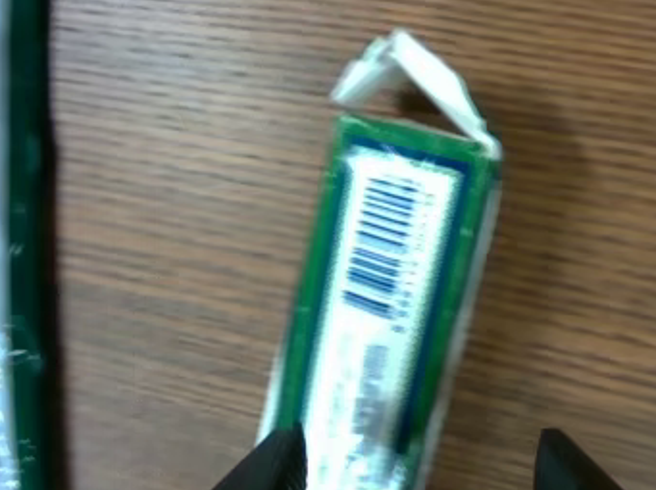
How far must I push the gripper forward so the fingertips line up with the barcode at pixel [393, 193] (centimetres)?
3.2
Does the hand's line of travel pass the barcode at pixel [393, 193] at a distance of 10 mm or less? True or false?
false
